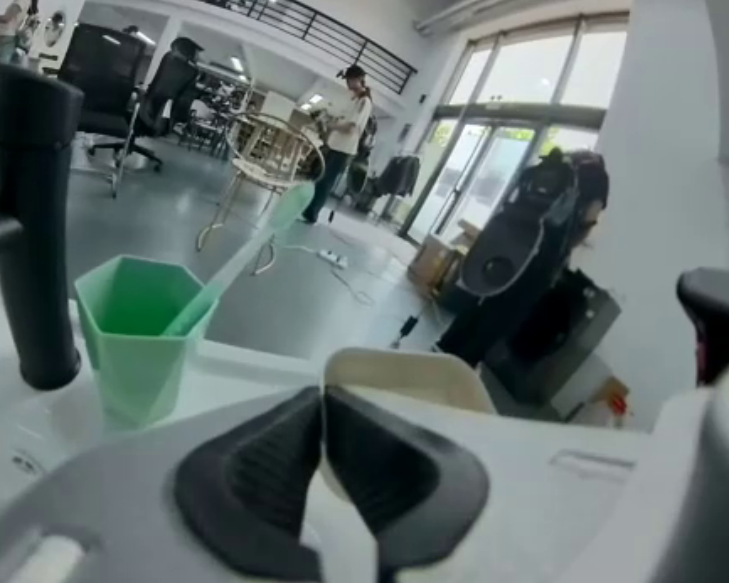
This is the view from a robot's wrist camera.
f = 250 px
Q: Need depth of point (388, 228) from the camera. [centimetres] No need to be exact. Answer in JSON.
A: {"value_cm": 458}
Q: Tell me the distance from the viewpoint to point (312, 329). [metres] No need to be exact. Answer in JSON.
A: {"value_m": 1.08}
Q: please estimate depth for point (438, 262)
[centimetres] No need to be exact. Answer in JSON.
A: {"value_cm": 256}
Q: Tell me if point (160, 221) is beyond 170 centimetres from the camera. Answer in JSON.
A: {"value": false}
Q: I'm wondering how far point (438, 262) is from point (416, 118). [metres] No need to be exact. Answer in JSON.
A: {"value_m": 3.49}
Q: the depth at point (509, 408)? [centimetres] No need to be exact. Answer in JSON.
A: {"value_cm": 139}
